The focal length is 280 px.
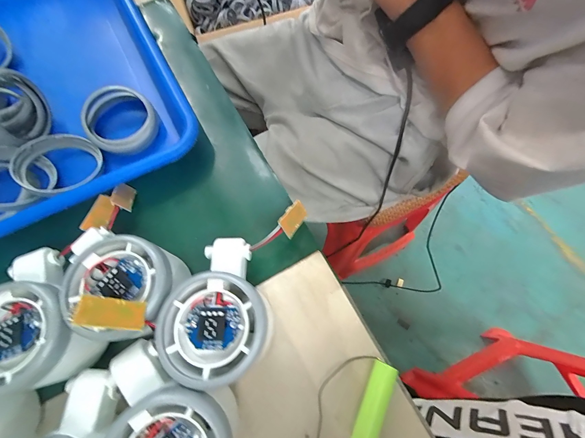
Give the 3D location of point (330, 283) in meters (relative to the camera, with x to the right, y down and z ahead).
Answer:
(0.028, 0.047, 0.200)

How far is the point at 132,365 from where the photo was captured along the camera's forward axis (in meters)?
0.154

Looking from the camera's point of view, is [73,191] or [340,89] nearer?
[73,191]

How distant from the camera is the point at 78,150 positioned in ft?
0.824

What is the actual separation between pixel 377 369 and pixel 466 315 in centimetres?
90.9

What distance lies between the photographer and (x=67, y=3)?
323 mm

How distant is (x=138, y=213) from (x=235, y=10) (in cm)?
82.0

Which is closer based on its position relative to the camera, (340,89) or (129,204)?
(129,204)

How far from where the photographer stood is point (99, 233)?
7.73 inches

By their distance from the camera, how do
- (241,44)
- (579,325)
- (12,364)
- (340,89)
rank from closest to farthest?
(12,364) → (340,89) → (241,44) → (579,325)

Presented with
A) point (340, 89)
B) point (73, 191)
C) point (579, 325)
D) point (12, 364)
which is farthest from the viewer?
point (579, 325)

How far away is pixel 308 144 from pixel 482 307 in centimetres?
85.3

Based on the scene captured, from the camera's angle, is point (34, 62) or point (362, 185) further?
point (362, 185)

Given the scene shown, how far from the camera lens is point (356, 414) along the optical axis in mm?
169

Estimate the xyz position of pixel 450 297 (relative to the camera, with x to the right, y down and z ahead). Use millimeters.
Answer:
(531, 265, 926)

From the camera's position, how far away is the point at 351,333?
0.614 ft

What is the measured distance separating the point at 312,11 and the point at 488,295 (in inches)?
37.96

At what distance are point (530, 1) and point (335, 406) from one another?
0.950 ft

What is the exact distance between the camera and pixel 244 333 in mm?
146

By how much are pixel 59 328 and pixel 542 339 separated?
116.9 centimetres

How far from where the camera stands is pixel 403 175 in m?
0.383

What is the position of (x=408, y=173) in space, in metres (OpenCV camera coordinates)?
(0.159, -0.062, 0.376)

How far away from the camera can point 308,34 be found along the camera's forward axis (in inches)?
18.08
